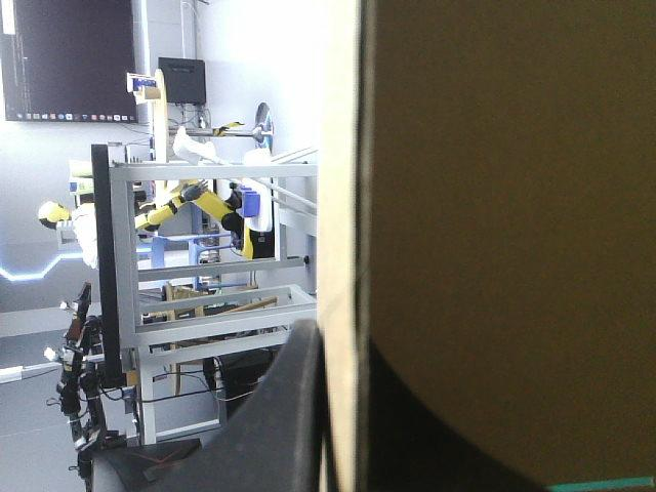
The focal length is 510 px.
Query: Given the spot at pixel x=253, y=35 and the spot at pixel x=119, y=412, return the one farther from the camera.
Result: The spot at pixel x=253, y=35.
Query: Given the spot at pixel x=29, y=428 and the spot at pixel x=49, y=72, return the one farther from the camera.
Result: The spot at pixel x=49, y=72.
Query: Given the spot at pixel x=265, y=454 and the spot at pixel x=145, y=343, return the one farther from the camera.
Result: The spot at pixel x=145, y=343.
